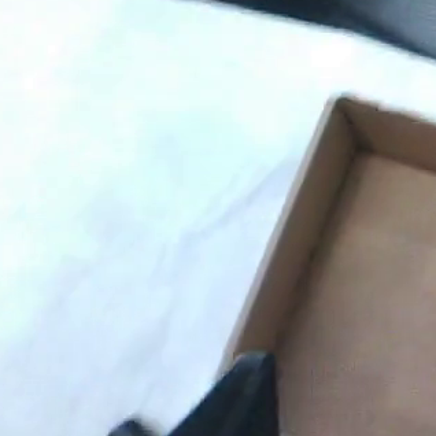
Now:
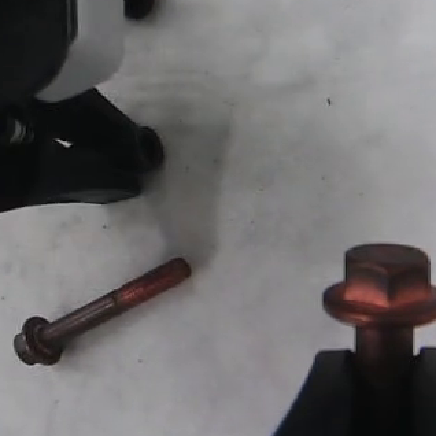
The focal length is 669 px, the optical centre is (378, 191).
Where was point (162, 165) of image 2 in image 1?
out of view
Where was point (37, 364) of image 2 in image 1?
out of view
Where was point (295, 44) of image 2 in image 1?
out of view
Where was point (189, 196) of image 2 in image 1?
out of view
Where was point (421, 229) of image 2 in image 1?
out of view
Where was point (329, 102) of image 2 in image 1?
out of view
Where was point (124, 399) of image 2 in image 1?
out of view
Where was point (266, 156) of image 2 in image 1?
out of view
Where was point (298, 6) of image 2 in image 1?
out of view
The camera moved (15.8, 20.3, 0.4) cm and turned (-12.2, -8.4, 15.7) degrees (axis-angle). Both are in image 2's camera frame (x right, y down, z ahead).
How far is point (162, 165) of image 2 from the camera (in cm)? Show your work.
Same point in image 1: out of view, so can't triangulate
Estimated depth ≈ 26.8 cm
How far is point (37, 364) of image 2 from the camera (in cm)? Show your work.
Same point in image 1: out of view, so can't triangulate
Estimated depth ≈ 27.1 cm
